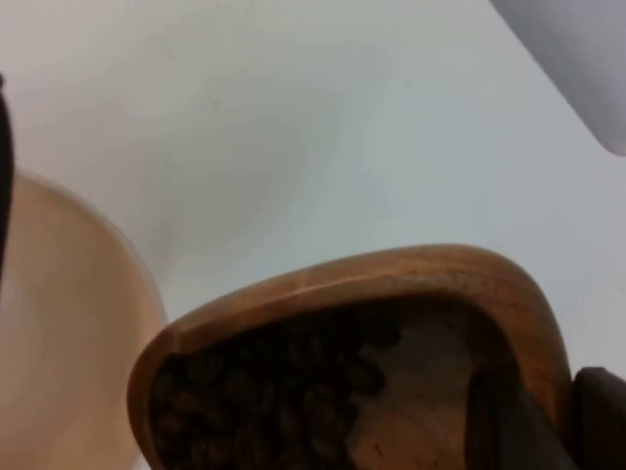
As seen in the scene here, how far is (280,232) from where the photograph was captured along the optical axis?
1.251 feet

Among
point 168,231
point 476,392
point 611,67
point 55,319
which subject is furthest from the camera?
point 611,67

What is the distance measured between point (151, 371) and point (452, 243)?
34.2cm

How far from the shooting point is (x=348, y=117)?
411 mm

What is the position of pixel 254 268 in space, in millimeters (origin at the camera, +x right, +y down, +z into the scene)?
(-36, 10, 372)

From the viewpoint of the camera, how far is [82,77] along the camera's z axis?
1.105 ft

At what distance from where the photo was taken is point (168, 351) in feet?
0.408

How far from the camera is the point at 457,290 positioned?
11.3cm

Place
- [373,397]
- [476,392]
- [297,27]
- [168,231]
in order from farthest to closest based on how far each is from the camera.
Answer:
[297,27]
[168,231]
[373,397]
[476,392]

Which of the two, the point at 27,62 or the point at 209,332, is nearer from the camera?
the point at 209,332

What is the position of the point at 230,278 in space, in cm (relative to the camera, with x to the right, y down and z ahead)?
(-5.0, 1.6, 36.4)

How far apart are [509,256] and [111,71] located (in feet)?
1.020

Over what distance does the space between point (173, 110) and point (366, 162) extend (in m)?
0.135

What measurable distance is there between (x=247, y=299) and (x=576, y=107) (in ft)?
1.676

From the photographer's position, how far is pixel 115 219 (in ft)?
1.109

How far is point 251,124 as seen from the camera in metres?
0.379

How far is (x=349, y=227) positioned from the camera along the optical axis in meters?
0.404

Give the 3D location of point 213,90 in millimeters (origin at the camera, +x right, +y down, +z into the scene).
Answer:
(-61, -100, 370)

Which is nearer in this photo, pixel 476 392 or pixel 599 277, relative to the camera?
pixel 476 392

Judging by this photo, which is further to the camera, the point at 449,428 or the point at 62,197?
the point at 62,197

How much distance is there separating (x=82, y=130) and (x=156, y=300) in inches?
4.06

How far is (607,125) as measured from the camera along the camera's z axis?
538 mm

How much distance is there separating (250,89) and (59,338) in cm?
18.8
